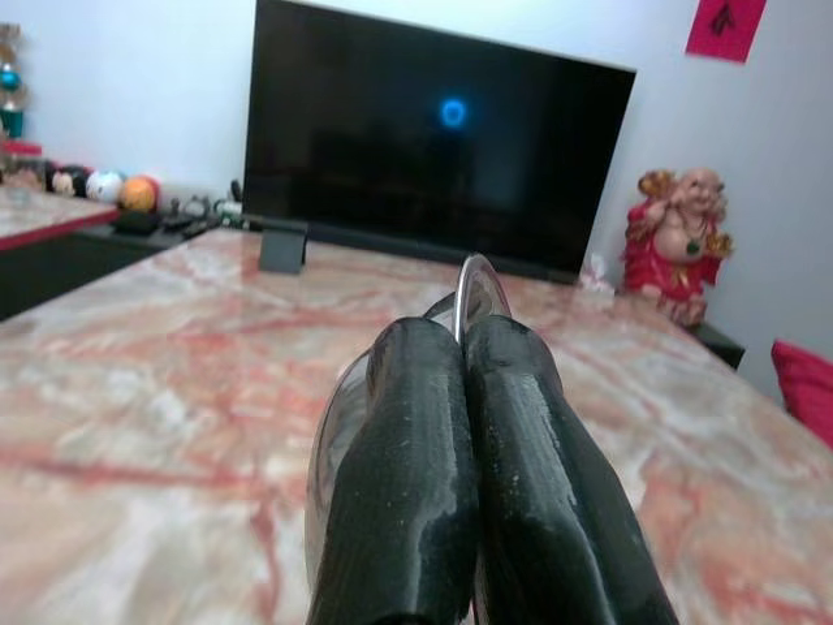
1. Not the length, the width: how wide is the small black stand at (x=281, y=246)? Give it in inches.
~2.6 inches
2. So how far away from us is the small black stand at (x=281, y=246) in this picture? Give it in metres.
~0.822 metres
